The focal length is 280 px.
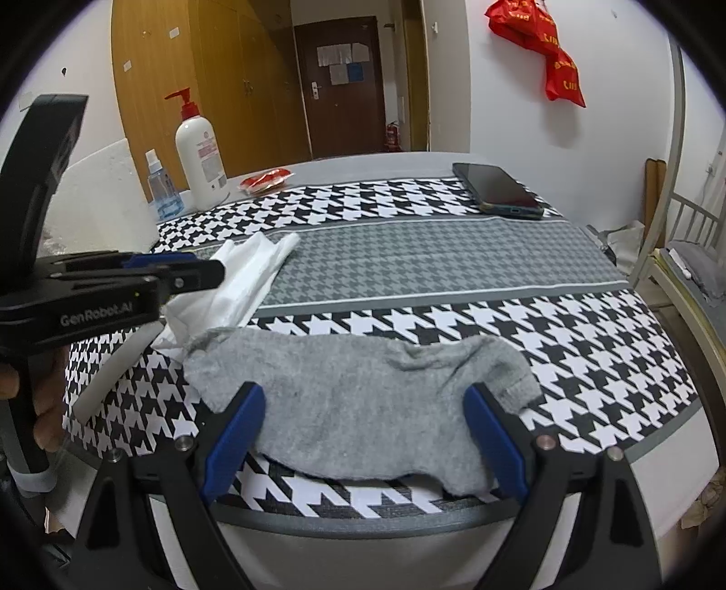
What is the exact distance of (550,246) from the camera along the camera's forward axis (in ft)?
0.658

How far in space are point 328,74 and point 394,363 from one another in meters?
3.819

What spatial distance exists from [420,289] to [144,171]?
5.852 feet

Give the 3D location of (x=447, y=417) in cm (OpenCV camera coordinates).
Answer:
(3.4, 4.5, 10.5)

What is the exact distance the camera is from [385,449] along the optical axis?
0.098 metres

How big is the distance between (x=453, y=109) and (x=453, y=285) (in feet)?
4.624

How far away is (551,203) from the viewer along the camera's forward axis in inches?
45.42

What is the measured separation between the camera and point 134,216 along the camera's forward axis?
0.795ft

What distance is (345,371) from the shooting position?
128 mm

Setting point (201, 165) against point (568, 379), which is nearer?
point (568, 379)

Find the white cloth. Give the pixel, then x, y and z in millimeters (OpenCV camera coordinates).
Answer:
(245, 273), at (-86, -26, 190)

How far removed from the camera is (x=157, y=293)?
8.3cm

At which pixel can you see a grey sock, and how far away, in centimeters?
[363, 364], 12.9 centimeters

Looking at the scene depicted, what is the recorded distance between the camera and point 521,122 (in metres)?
0.892

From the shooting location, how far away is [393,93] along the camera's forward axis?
2.715m

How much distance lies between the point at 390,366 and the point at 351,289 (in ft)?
0.225

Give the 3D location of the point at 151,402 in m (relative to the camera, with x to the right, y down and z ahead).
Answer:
(-0.128, 0.057, 0.125)

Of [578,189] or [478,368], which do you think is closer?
[478,368]

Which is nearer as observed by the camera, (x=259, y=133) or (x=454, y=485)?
(x=454, y=485)
